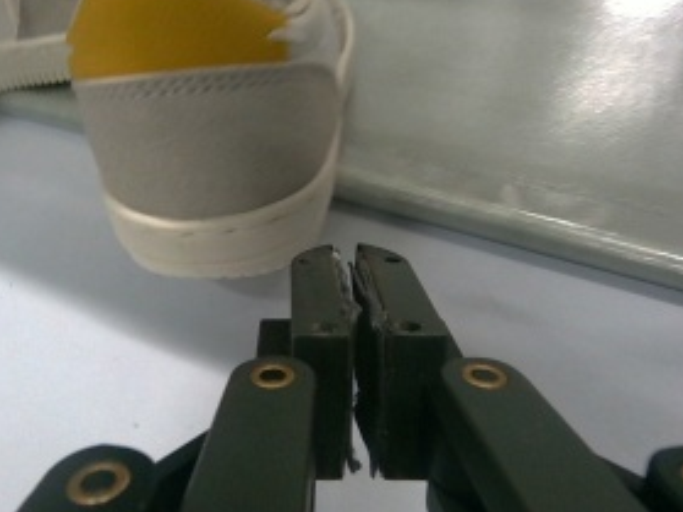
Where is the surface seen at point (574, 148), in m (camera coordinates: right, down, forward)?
(0.074, -0.035, 0.177)

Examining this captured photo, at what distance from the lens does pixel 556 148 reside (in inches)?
7.00

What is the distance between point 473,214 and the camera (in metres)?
0.160

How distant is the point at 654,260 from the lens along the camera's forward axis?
0.144m

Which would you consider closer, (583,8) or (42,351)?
(42,351)

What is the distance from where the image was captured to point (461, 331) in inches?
5.62

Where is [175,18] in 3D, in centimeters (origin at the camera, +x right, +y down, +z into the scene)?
(-3.1, -4.4, 9.5)

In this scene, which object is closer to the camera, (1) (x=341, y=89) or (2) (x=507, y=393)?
(2) (x=507, y=393)

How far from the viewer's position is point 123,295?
156mm

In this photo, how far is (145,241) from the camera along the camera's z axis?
123mm

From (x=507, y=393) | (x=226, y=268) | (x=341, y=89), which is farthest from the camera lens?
(x=341, y=89)

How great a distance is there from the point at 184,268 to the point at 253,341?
31 mm

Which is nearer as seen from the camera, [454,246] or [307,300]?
[307,300]

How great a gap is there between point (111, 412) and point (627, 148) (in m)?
0.173

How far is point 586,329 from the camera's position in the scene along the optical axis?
5.57 inches

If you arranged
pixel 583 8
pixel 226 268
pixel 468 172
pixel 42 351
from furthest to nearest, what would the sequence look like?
pixel 583 8, pixel 468 172, pixel 42 351, pixel 226 268

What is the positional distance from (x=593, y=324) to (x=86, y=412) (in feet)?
0.440

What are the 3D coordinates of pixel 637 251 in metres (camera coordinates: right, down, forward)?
(0.078, -0.001, 0.146)

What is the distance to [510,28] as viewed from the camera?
0.219 m

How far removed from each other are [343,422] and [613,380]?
8.7 centimetres

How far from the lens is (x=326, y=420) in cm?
7.5

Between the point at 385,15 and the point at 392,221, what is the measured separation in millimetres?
112
